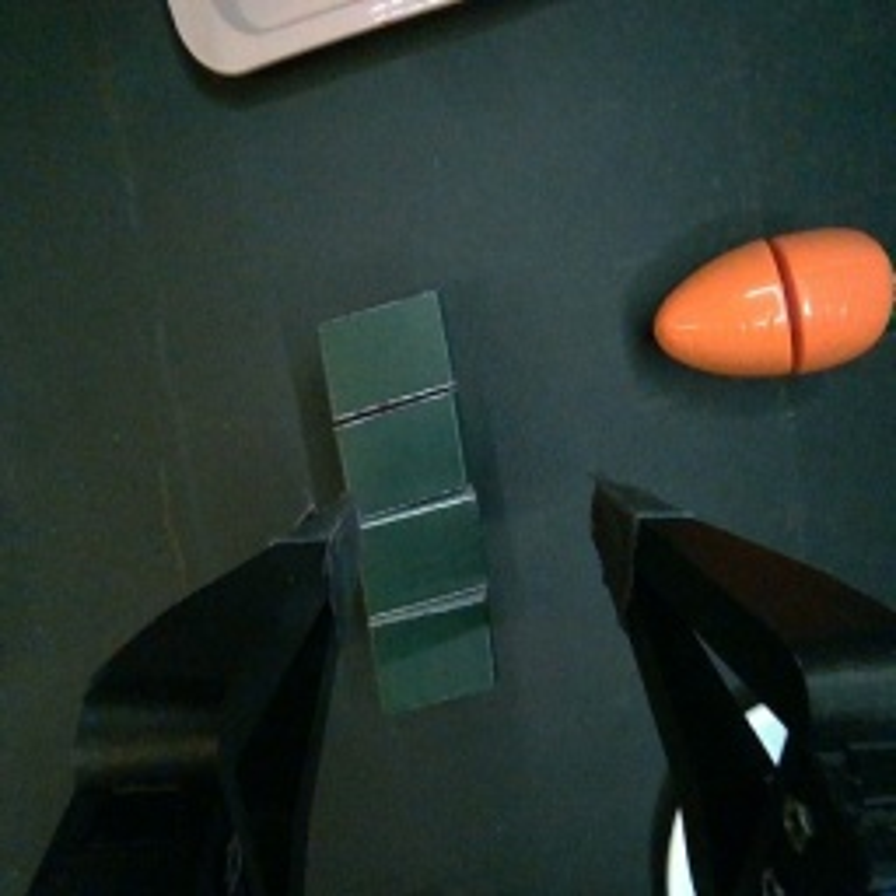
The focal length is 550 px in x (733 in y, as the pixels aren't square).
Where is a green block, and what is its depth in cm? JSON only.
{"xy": [390, 351], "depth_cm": 15.6}
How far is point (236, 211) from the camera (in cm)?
19.0
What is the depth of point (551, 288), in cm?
19.9
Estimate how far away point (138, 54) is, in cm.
18.7
